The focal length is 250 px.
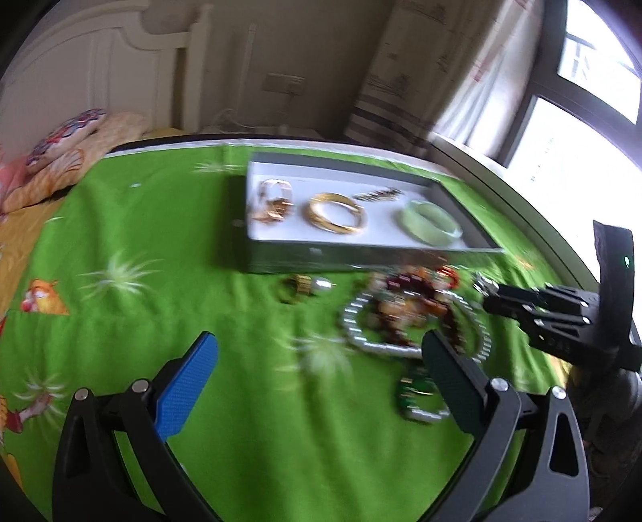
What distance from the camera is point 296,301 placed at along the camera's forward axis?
0.564 feet

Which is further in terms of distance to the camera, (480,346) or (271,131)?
(271,131)

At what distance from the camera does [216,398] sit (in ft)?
0.367

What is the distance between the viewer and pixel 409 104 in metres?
0.695

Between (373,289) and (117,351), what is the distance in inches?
7.34

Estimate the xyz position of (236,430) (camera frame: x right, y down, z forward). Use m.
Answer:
(-0.044, 0.087, 0.103)

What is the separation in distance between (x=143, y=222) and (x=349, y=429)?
239mm

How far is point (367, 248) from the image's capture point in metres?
0.186

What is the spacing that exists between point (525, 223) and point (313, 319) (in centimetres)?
53.8

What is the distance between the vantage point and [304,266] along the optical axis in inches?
7.28

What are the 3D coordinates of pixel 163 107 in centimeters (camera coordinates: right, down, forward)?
(-63.7, -64.0, 70.0)

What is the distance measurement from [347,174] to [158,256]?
0.255m

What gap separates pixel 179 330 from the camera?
0.134m

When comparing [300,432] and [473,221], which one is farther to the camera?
[473,221]

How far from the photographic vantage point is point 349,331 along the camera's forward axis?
0.535 ft

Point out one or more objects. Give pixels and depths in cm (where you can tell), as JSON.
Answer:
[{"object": "curtain", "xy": [421, 72], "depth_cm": 60.4}, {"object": "bed headboard", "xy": [120, 80]}, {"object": "tray", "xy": [361, 257], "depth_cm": 19.2}, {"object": "gold pearl ring", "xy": [301, 287]}]

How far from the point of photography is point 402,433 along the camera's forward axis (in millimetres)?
118

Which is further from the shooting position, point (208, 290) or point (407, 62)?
point (407, 62)
